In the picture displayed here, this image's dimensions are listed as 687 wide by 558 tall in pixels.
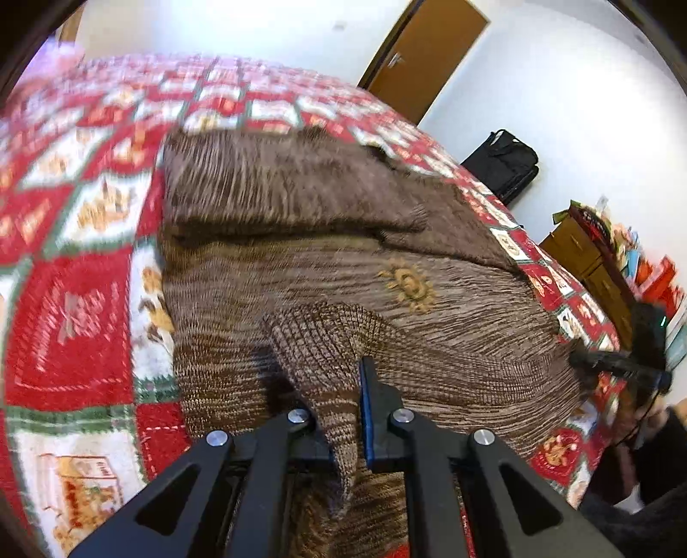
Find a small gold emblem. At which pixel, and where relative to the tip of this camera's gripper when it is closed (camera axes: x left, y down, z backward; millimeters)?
[408,285], offset (-47, -43, -65)

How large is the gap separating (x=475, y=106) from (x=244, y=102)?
2.581 metres

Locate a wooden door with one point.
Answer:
[421,56]

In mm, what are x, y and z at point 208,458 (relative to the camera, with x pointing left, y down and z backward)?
(37, 44, -55)

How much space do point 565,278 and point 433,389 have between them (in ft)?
1.723

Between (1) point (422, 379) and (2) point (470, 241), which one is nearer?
(1) point (422, 379)

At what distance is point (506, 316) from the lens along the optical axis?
248 millimetres

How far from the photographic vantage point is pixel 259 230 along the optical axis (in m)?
0.152

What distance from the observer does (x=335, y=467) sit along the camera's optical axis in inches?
2.68

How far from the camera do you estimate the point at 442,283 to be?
223mm

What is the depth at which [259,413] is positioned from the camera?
9.7 cm

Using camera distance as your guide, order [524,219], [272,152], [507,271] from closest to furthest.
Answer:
[272,152] → [507,271] → [524,219]

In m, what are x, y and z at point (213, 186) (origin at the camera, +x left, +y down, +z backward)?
(0.093, -0.076, -0.157)

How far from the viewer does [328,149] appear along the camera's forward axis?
294mm

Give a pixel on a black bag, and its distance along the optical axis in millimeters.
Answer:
[502,165], 1655 millimeters

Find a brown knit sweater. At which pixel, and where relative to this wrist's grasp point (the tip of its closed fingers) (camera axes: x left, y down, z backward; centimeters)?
[300,257], offset (2.9, -5.9, -3.2)

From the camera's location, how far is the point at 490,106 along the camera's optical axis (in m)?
1.709

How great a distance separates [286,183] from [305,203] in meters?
0.030

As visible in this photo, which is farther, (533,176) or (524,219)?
(524,219)

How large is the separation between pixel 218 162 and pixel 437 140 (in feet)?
9.348

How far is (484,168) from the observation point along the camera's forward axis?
177.7 cm
